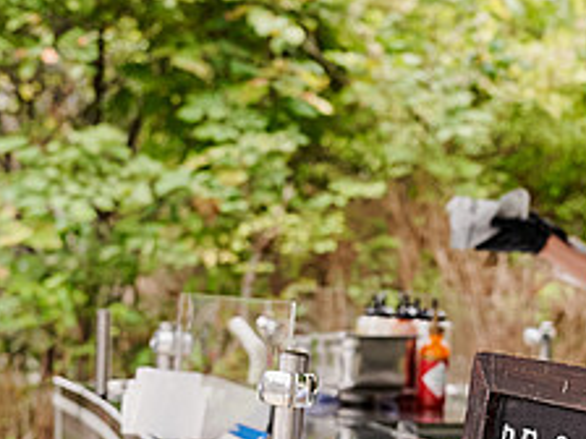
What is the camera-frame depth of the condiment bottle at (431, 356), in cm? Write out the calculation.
Edge pixels: (435, 307), (429, 419)
True size across the line of sight ≈ 22.6 cm
Size in pixels = sqrt((435 - 429)^2 + (419 - 307)^2) = 112 px
Focal length ≈ 1230 px
Distance from the camera = focal length * true size / size in pixels = 1230 * 22.6 / 112 = 248.2 cm
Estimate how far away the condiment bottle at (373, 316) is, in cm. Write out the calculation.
Edge pixels: (378, 291), (378, 336)
True size across the line of sight ≈ 9.5 cm
Size in pixels = 336 - 291 = 45 px
Distance from the camera = focal length * true size / size in pixels = 1230 * 9.5 / 45 = 259.7 cm
